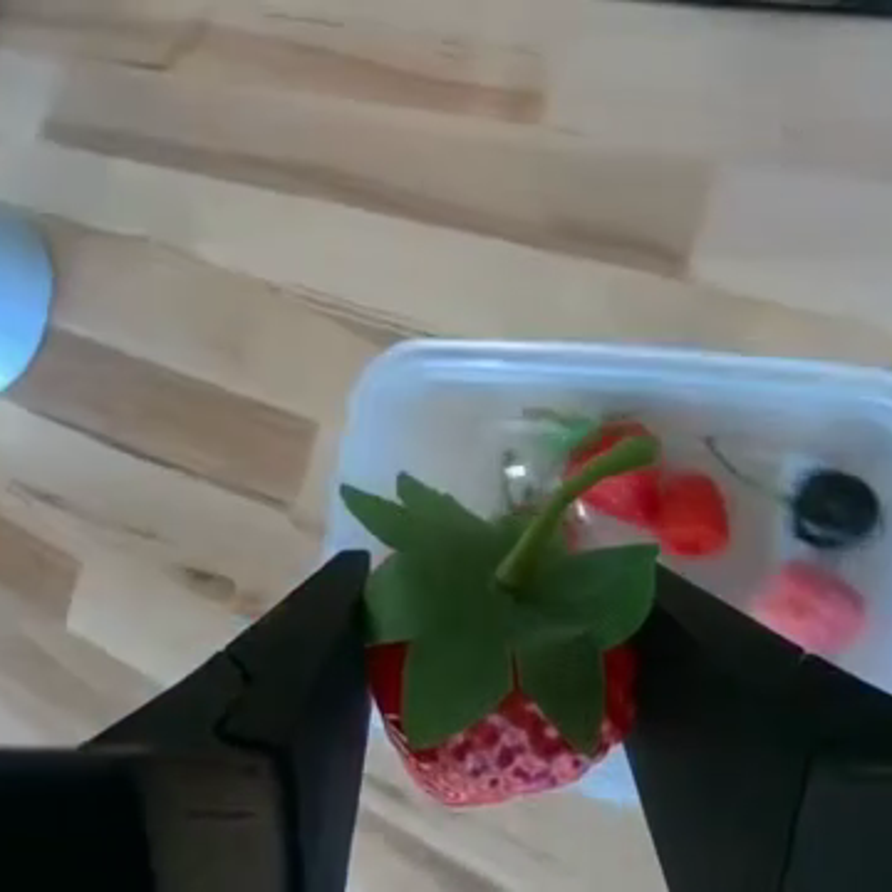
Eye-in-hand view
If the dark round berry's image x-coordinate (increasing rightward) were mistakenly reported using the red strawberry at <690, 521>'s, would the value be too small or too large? too small
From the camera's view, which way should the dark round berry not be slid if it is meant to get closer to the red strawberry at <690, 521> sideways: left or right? right
